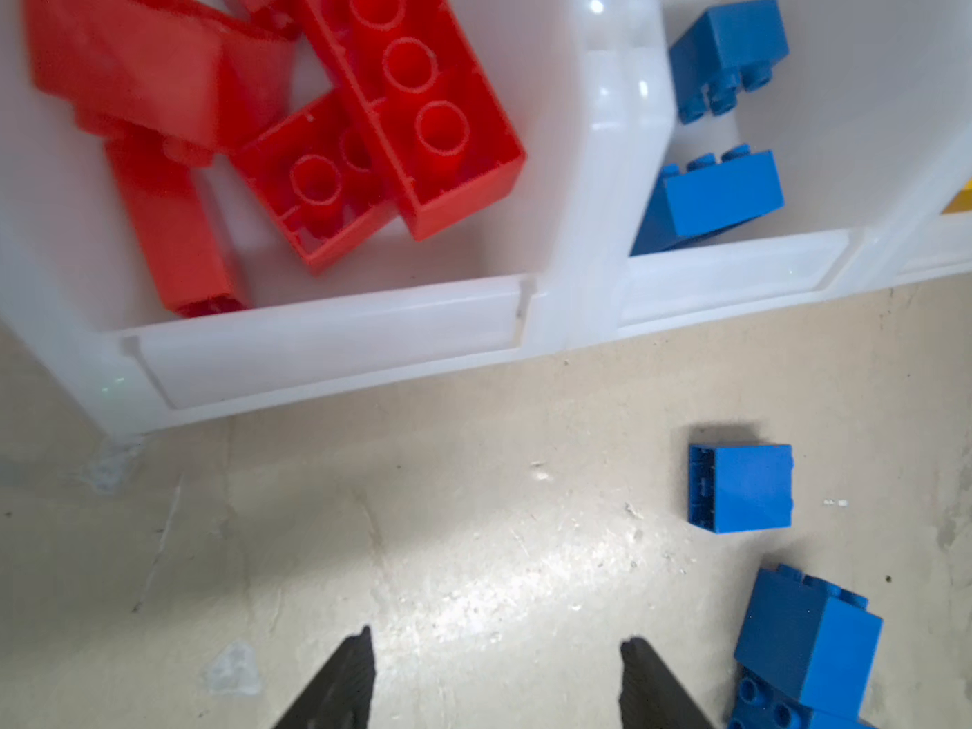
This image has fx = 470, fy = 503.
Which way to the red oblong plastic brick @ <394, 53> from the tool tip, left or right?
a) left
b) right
a)
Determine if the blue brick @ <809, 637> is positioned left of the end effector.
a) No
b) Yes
a)
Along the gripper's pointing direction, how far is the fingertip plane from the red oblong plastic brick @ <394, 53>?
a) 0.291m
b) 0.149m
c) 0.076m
c)
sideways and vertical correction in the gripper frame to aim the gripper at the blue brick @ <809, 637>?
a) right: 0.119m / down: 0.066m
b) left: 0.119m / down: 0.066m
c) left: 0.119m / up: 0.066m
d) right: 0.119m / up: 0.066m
a)
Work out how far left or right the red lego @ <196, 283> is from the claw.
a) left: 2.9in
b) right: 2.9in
a)
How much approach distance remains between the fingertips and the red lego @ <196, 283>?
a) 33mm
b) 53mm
b)
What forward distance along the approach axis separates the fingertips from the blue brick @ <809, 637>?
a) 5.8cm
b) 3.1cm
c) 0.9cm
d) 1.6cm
a)
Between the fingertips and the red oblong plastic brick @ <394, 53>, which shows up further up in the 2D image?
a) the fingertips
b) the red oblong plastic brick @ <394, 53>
b)
